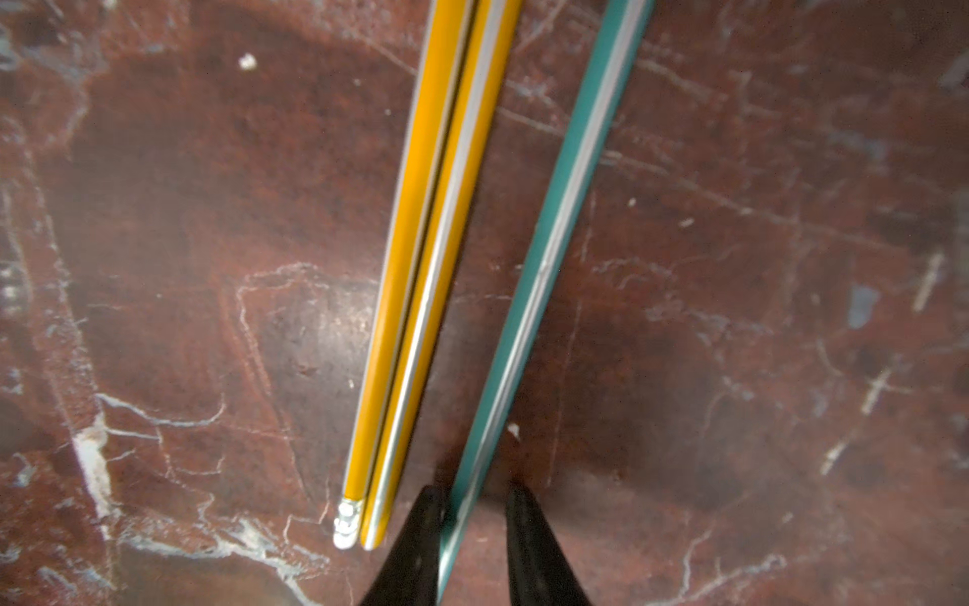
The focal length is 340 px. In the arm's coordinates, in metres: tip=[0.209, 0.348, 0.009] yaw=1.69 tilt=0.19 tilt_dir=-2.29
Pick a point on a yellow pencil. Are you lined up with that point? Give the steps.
Yellow pencil: pixel (482, 85)
Where the gripper would land: (475, 499)
Offset right in the picture ~ 0.001 m
Offset up in the picture ~ 0.095 m
Picture right, in the arm's axes = (cos(yaw), sin(yaw)) = (cos(1.69), sin(1.69)) = (-0.119, 0.993)
Picture up, in the arm's axes = (-sin(yaw), cos(yaw)) = (-0.993, -0.119)
Move = offset right * picture right + offset up * picture up = 0.001 * (-0.119, 0.993) + 0.095 * (-0.993, -0.119) = (-0.094, -0.010) m
Target = tip + move = (0.209, 0.348) + (-0.094, -0.010) = (0.115, 0.338) m
Length of the move = sqrt((-0.094)**2 + (-0.010)**2) = 0.095 m
Lined up (within 0.02 m)? 0.095 >= 0.02, so no
